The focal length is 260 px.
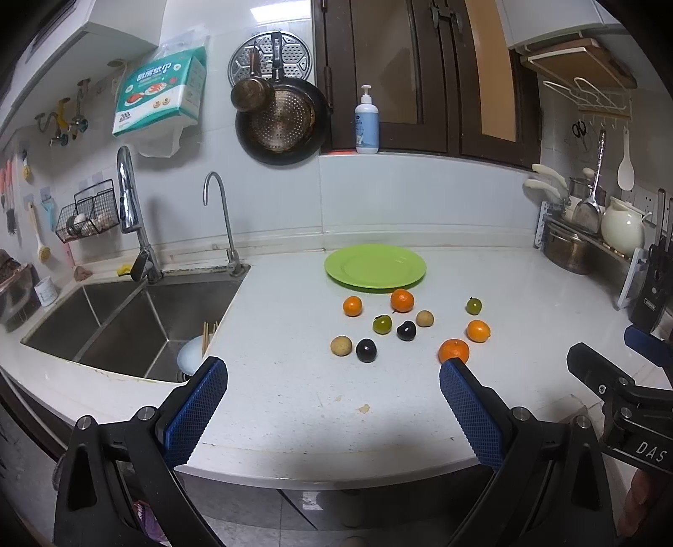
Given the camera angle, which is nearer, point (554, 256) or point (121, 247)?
point (554, 256)

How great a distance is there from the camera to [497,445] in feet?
0.182

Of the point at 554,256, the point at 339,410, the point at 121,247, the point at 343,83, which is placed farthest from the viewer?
the point at 121,247

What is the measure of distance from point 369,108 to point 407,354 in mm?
556

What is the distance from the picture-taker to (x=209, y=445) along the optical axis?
215 millimetres

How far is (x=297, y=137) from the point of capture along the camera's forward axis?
0.515 m

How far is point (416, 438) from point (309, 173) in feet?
1.940

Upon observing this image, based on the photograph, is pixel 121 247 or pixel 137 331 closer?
pixel 137 331

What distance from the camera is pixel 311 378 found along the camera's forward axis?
12.06 inches

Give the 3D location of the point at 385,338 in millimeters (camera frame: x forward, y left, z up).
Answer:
(366, -76, -78)

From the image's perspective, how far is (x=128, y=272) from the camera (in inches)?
24.97

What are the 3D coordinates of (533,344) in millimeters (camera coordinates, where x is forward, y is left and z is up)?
(316, -322, -96)

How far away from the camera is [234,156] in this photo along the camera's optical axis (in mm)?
561

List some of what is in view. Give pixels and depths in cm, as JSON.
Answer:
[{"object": "wall-hung tissue pack", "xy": [160, 97], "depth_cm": 36.8}]

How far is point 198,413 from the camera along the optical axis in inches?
3.03

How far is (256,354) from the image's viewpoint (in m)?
0.347

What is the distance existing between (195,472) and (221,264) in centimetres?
53.5

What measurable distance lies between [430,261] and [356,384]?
411mm
